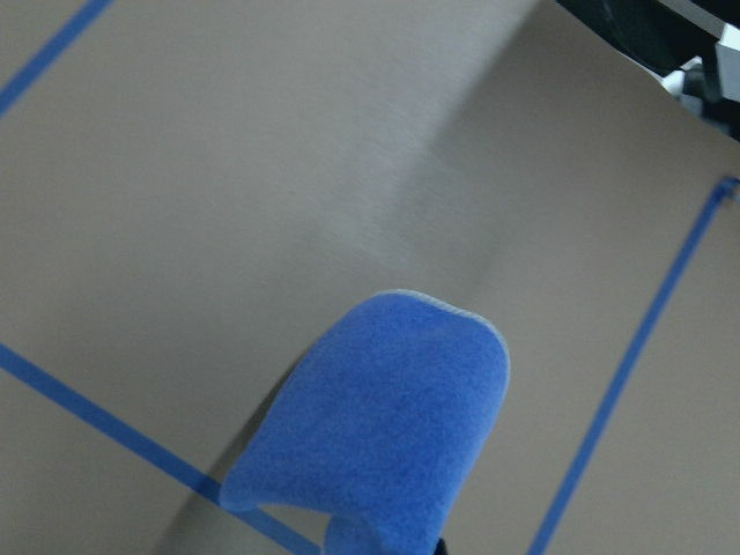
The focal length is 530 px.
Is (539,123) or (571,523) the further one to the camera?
(539,123)

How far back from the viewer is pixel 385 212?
0.341m

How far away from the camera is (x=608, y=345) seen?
0.366 meters

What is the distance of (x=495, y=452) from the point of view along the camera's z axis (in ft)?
1.101

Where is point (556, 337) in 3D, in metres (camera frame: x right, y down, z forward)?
(0.124, 0.041, 0.357)

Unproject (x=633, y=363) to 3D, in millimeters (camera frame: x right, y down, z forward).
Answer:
(180, 60, 367)

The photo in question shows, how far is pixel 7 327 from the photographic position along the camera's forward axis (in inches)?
11.12

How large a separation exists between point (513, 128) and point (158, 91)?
0.759ft

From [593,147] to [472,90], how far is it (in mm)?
98

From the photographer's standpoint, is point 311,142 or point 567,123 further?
point 567,123

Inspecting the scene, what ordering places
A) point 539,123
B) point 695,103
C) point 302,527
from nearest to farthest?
point 302,527, point 539,123, point 695,103

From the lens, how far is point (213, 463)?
29.7 centimetres

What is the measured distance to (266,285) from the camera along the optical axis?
317 millimetres

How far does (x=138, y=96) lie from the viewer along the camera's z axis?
1.033 feet

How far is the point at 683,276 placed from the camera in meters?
0.387

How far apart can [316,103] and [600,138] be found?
20.7cm

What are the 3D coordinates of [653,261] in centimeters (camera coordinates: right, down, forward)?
(20.3, -1.0, 38.3)

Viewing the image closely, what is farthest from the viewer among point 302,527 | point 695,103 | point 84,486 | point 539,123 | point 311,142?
point 695,103

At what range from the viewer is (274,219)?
0.324 meters

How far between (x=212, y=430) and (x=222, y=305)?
0.230ft

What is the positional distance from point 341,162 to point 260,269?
8.5 centimetres

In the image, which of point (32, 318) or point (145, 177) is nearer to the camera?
point (32, 318)

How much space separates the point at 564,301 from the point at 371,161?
160mm
